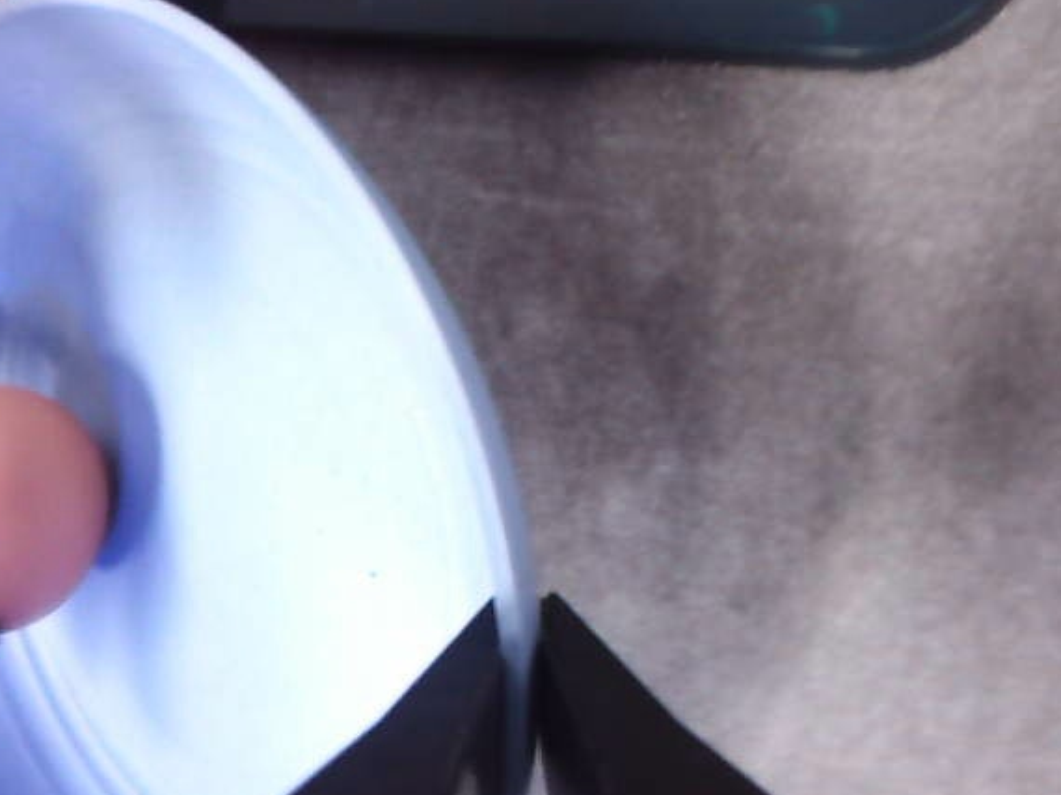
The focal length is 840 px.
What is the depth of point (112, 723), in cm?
19.8
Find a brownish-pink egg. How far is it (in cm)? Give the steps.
Position in the image: (8, 471)
Edges: (10, 388), (10, 626)
Apparent span = 626 − 388 = 238 px
Physical span ≈ 5.0 cm
Depth = focal length × physical span ÷ apparent span = 840 × 5.0 ÷ 238 = 17.6 cm
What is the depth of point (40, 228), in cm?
17.8
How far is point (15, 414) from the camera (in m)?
0.18
